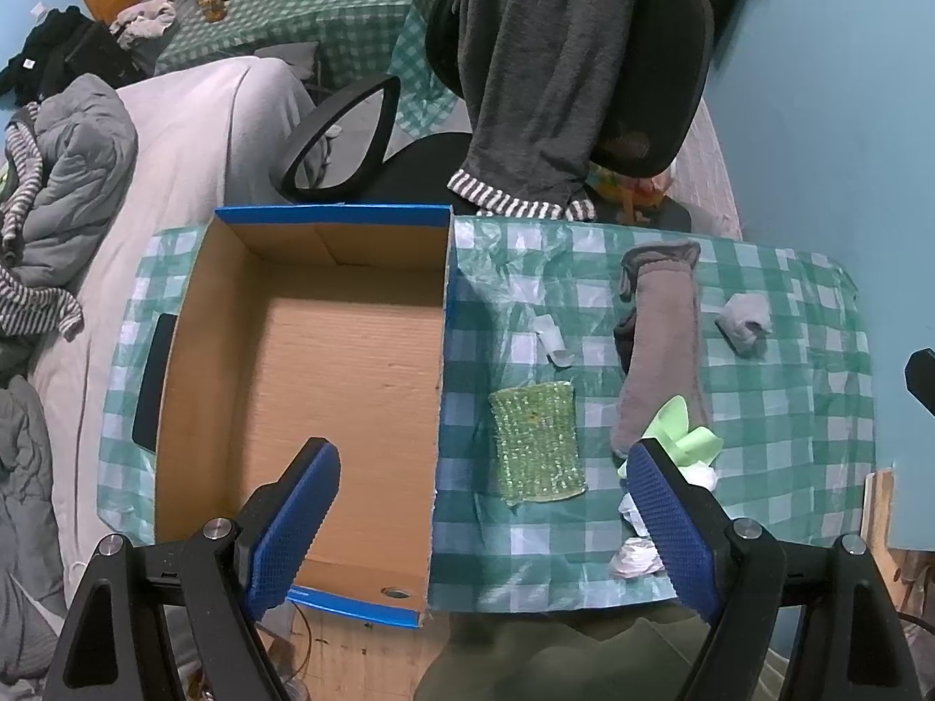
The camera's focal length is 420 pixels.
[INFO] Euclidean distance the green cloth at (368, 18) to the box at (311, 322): 51.1 inches
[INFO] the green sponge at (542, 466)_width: 2.8 inches
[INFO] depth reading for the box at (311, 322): 15.5 inches
